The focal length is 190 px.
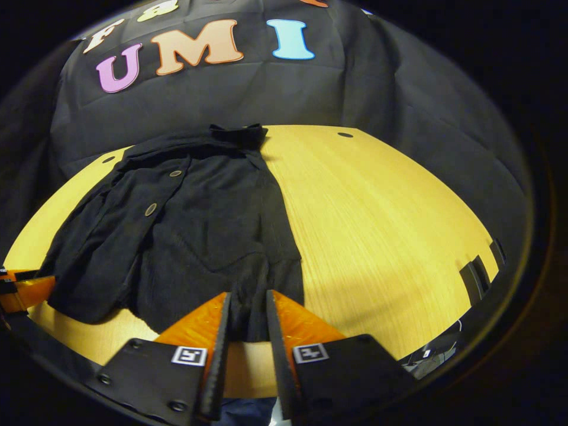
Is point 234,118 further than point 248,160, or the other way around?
point 234,118

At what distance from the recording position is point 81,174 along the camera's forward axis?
34.4 cm

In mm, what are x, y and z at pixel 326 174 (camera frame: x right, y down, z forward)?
(69, -69, 303)

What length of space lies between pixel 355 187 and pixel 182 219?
0.24 meters

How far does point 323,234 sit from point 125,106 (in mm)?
922

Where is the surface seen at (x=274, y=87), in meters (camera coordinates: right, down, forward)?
(-0.002, -0.547, 0.610)

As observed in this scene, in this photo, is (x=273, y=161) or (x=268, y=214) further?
(x=273, y=161)

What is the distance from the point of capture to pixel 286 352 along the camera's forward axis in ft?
0.21

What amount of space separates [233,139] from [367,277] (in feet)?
1.03

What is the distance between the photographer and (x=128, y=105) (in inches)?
19.54

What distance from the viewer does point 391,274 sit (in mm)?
160

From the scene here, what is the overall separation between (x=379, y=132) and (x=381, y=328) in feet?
3.14

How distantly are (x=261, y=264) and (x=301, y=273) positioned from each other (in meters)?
0.03

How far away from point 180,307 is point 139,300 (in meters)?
0.04

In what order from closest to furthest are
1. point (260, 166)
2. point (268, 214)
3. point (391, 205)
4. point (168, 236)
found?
point (168, 236)
point (268, 214)
point (391, 205)
point (260, 166)

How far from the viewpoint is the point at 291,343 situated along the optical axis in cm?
7.1

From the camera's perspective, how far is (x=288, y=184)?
273mm

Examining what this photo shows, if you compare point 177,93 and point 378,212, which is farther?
point 177,93

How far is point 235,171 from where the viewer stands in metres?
0.28

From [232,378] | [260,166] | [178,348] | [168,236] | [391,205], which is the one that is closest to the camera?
[178,348]

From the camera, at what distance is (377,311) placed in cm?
13.0

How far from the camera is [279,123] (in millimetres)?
715

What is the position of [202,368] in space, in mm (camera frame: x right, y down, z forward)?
(-26, 64, 44)
